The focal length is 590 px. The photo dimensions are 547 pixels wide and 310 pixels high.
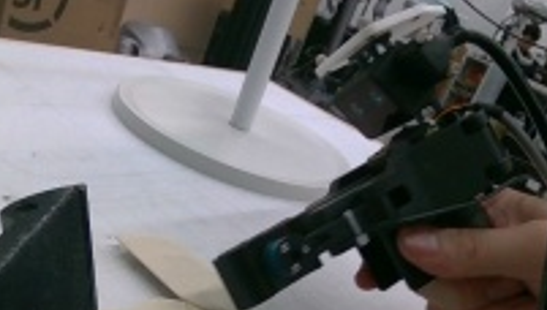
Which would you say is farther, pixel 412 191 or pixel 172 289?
pixel 172 289

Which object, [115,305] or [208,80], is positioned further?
[208,80]

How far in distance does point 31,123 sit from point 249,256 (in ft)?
0.696

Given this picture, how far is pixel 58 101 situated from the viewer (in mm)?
425

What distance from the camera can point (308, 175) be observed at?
45.6 centimetres

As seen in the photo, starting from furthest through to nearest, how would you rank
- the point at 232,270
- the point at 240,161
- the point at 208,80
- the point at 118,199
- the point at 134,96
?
the point at 208,80
the point at 134,96
the point at 240,161
the point at 118,199
the point at 232,270

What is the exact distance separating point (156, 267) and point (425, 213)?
0.124m

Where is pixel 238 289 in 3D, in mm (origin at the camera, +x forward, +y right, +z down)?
(232, -14, 54)

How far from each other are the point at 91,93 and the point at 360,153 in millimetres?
289

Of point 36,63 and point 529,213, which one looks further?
point 36,63

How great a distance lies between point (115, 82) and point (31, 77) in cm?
8.2

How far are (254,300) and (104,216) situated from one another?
0.112m

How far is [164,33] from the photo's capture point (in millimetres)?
2731

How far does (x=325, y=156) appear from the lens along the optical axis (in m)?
0.522

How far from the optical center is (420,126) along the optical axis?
25.3 centimetres

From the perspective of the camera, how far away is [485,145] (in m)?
0.246

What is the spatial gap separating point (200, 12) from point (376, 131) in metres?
3.302

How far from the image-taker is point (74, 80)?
1.590ft

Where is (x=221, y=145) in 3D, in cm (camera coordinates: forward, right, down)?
(44.0, -3.9, -0.7)

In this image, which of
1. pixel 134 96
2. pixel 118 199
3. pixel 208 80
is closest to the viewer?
pixel 118 199

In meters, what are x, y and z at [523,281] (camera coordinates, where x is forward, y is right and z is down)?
(0.247, 0.105, 0.053)

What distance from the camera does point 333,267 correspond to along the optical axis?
0.352 meters

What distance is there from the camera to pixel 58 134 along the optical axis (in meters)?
0.373
